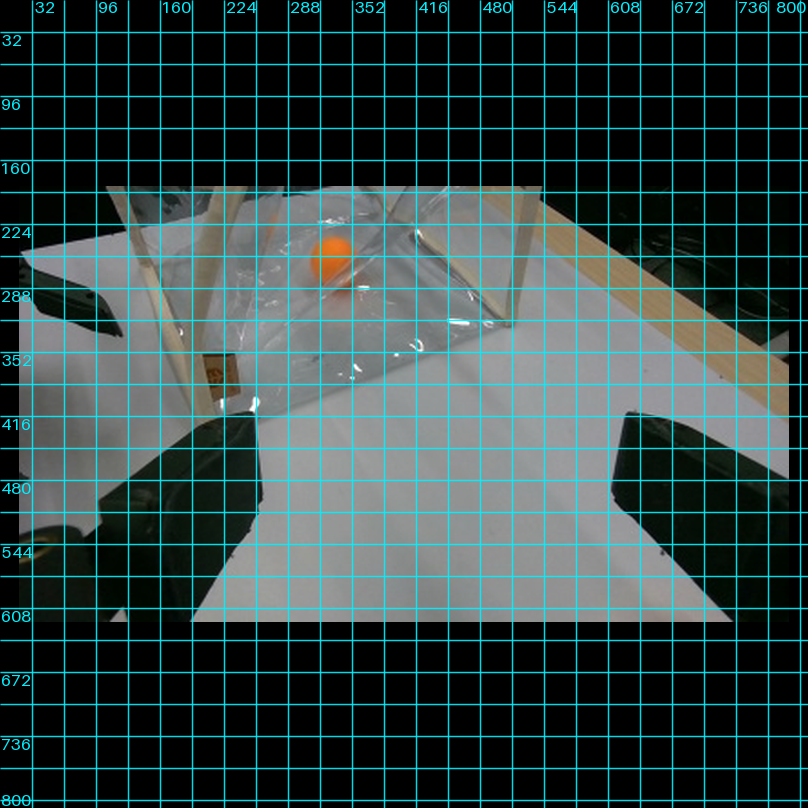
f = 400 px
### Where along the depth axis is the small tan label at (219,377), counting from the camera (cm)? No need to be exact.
23 centimetres

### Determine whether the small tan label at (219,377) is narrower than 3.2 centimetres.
yes

